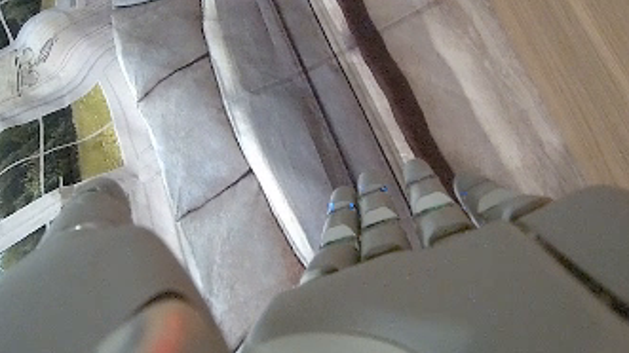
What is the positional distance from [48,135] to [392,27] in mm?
585

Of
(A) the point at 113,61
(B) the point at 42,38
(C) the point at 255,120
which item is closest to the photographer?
(C) the point at 255,120

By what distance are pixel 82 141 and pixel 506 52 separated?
2.159 ft

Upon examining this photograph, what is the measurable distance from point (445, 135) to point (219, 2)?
0.401m

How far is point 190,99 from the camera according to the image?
0.617 meters

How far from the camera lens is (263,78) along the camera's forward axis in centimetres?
59.7

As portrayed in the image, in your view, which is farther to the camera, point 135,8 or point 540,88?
point 135,8

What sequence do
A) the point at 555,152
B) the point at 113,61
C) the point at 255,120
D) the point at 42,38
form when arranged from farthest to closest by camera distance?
the point at 42,38 → the point at 113,61 → the point at 255,120 → the point at 555,152

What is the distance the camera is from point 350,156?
541mm

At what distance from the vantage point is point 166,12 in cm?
68.7

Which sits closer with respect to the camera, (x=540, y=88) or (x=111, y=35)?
(x=540, y=88)

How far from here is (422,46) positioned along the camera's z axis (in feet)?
1.858

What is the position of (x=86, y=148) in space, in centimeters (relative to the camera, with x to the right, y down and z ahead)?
(-37.6, -4.3, 68.8)

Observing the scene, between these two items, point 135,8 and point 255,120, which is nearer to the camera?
point 255,120

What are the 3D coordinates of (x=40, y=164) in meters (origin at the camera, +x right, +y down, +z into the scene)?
(-0.443, -0.020, 0.677)

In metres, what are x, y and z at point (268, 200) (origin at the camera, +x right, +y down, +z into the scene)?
(-0.061, 0.027, 0.564)

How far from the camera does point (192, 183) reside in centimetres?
62.1

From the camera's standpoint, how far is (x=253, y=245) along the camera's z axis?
57.1 centimetres

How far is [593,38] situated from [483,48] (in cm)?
19.7

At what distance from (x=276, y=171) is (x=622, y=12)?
38.5 centimetres

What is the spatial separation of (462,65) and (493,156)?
11.7 cm

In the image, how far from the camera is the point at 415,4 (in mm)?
581

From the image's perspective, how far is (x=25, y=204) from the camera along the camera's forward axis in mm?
654
